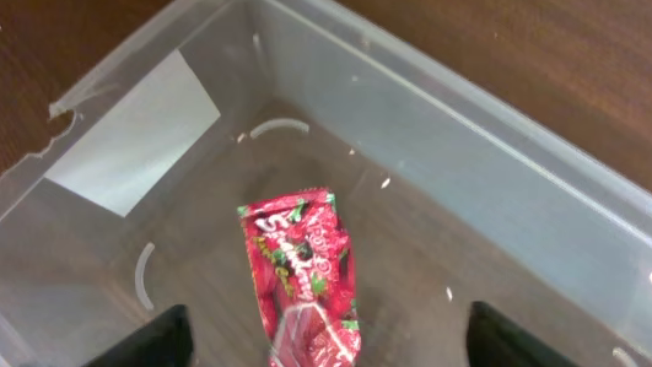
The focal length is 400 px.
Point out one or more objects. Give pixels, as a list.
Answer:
- clear tub (454, 147)

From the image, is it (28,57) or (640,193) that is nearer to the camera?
(640,193)

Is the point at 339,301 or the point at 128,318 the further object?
the point at 128,318

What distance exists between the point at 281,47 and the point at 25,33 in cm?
22.7

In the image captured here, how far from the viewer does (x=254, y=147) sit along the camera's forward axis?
266 millimetres

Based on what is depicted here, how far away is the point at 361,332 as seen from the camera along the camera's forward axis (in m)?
0.225

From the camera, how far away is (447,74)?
16.8cm

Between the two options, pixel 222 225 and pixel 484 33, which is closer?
pixel 222 225

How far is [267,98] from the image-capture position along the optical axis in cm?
27.2

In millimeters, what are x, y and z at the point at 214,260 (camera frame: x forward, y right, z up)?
(241, -67, -47)

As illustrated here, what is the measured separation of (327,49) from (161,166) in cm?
11.6

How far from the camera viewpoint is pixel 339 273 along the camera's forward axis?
0.705 ft

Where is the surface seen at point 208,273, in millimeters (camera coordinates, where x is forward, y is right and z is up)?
(239, -70, -54)

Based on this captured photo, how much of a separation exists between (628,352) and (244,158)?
0.251 metres

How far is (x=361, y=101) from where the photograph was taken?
0.218 m

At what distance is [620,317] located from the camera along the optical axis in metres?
0.217

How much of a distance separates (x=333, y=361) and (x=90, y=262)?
0.147 m

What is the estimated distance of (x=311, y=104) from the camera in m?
0.261
